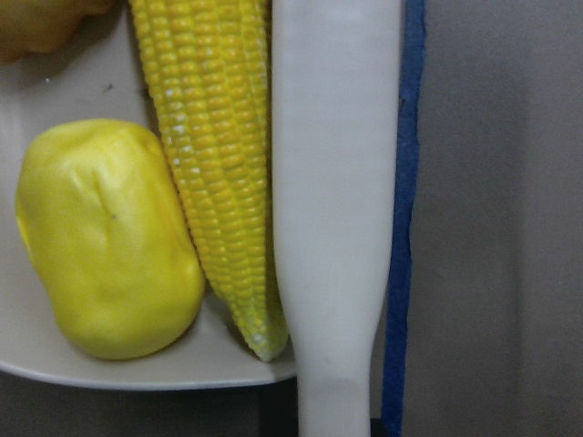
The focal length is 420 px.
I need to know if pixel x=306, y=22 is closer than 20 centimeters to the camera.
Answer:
Yes.
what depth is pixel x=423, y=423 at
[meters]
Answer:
0.20
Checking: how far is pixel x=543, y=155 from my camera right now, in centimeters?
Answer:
18
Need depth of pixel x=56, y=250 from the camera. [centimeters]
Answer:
14
